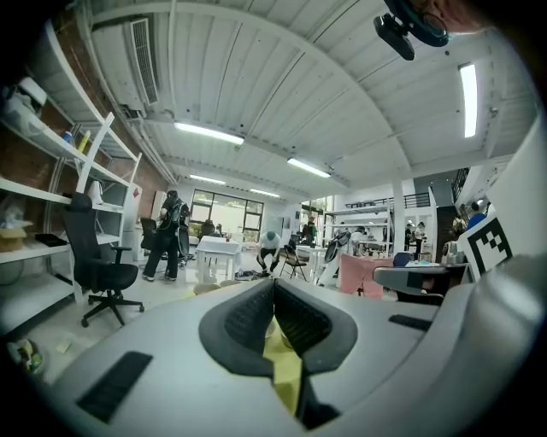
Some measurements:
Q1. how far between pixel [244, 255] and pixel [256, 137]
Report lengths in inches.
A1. About 158.6 inches, straight-line.

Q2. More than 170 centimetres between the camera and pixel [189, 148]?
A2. Yes.

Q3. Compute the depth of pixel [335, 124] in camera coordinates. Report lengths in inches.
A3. Around 73.2 inches.

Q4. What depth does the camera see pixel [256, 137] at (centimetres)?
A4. Maybe 250.5 centimetres.

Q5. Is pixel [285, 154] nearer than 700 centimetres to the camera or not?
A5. Yes.

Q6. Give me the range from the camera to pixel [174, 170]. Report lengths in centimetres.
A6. The depth is 415.1 centimetres.

